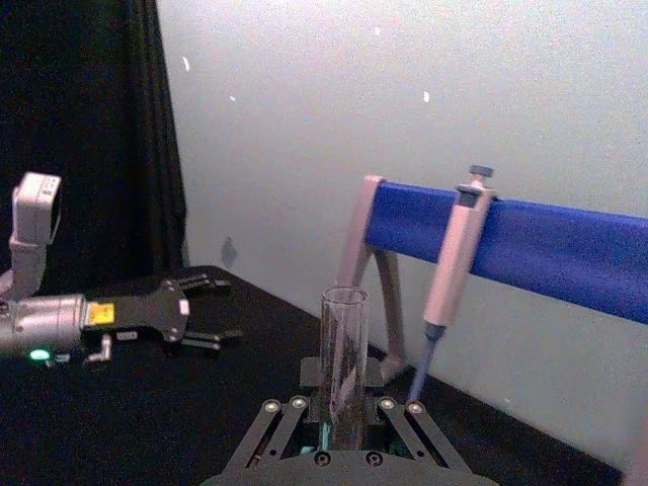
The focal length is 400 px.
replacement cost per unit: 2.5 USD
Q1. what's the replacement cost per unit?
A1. It's 2.5 USD per unit.

Q2. Which object has the greater depth, point [513, 193] or the tube located at [343, 354]?
A2. Point [513, 193].

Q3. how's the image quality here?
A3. Grainy and a bit soft

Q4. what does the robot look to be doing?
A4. It seems to be handling a clear tube in a lab-style setup.

Q5. Given point [360, 304] and point [157, 66], return the one farther from the camera.
A5. Point [157, 66].

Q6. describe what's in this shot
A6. A gripper holds a clear glass tube over a black table, with a pipette hanging on a blue-barred stand to the right, another robot arm on the left, and a black curtain and pale wall behind.

